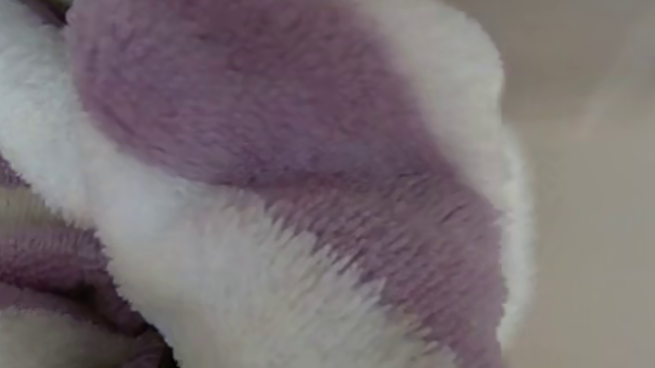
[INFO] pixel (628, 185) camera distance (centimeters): 17.3
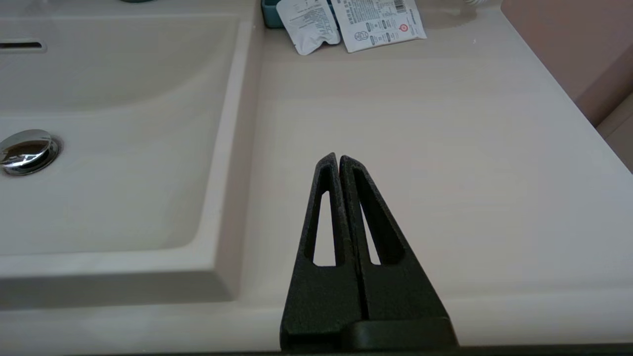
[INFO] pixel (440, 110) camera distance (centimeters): 36.8
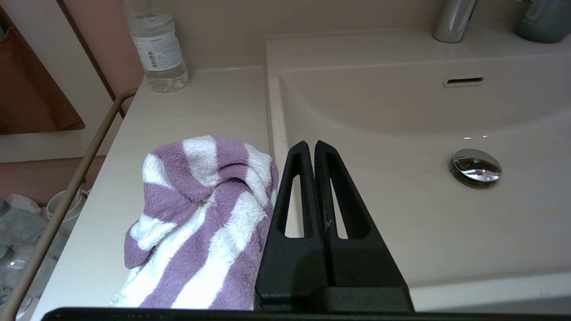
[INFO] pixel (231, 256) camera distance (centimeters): 21.3
